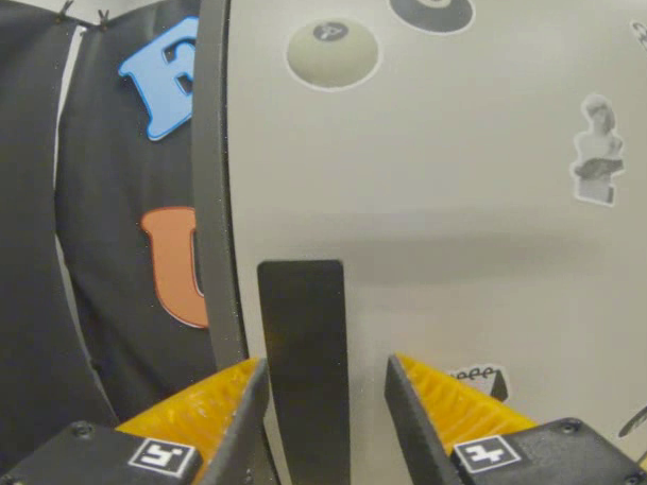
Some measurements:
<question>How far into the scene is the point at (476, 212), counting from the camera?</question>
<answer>About 126 mm.</answer>
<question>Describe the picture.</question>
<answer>A gripper with orange-padded fingers faces a pale grey panel with stickers and a dark vertical strip, beside black sheeting with a blue and an orange letter on it.</answer>
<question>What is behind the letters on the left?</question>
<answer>Black fabric or sheeting</answer>
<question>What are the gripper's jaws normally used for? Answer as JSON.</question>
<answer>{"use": "grasping and holding objects"}</answer>
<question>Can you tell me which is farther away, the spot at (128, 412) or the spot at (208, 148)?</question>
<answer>The spot at (128, 412), it's more distant.</answer>
